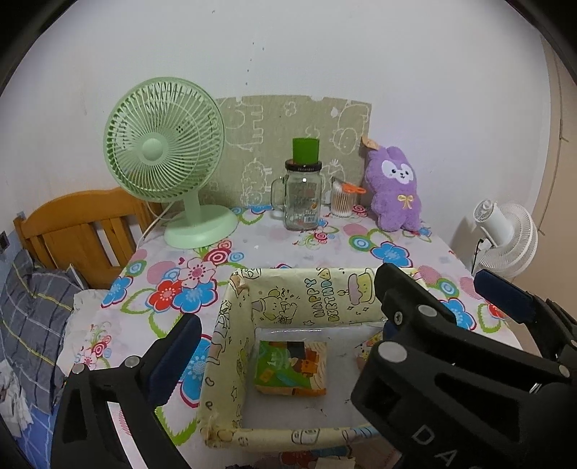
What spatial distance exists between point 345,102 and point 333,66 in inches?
3.91

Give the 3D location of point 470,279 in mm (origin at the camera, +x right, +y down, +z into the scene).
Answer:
(354, 55, 330)

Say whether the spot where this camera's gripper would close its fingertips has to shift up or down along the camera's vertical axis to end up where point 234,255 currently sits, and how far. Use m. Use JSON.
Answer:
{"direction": "up", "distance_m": 0.028}

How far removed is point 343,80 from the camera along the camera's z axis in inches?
15.60

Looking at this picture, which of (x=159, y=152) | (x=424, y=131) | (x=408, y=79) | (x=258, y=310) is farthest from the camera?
(x=424, y=131)

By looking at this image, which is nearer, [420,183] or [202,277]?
[202,277]

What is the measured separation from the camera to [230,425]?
0.386 ft

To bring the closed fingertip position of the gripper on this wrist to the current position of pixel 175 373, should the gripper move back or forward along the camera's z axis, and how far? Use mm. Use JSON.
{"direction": "back", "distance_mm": 55}

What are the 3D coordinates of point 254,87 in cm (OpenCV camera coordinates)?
(-8.2, -37.2, 39.5)

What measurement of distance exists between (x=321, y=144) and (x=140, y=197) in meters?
0.416

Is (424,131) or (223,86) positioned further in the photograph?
(424,131)

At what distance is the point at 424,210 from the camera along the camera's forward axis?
24.29 inches

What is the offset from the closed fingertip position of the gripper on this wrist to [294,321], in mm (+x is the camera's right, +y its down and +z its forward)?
(4, 44, 111)

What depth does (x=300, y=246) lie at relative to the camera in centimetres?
41.9

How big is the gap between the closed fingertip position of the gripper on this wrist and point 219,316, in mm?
66

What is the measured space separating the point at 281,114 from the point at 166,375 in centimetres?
52.4

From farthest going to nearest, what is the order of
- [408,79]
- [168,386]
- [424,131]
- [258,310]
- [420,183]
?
[420,183] > [424,131] > [408,79] > [258,310] > [168,386]

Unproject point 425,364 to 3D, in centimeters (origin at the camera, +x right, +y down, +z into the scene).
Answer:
(3.5, 2.9, 4.4)

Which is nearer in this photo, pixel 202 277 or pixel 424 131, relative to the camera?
pixel 202 277

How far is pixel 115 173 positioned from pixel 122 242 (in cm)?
36.7

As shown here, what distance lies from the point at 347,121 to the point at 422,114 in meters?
0.230

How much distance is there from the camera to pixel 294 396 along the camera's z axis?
0.189 metres

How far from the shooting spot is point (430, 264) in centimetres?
36.8

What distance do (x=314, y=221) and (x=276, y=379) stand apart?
0.324 m

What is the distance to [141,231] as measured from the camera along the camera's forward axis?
55.6 centimetres

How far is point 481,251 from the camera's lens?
541 mm

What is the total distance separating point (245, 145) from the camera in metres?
0.477
